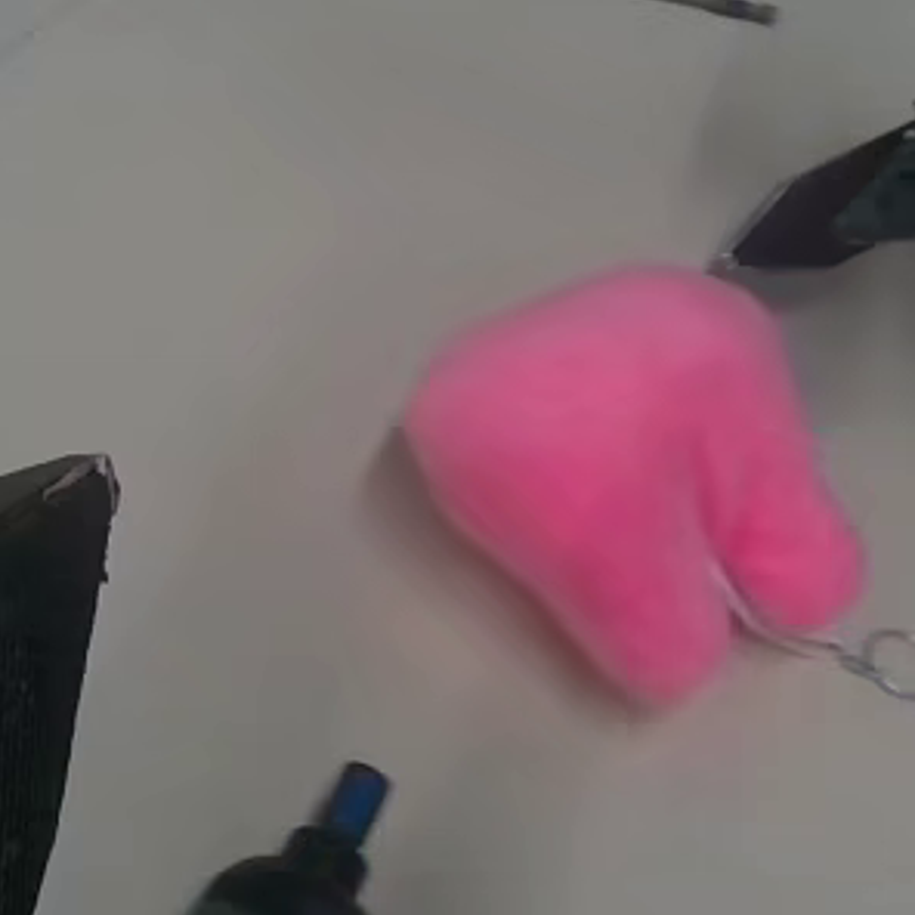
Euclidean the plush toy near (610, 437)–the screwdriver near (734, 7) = 28.6 centimetres
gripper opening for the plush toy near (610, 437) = 7.6 centimetres
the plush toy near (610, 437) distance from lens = 24.3 centimetres
